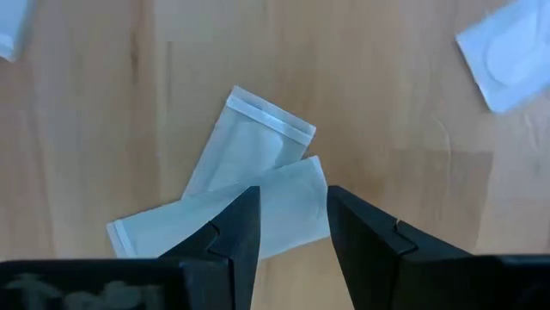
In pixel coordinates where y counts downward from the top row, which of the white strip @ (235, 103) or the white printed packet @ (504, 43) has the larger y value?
the white strip
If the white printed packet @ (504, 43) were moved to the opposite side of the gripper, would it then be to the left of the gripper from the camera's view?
yes
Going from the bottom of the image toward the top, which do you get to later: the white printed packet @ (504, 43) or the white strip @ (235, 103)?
the white printed packet
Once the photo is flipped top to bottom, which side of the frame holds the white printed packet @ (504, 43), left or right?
right
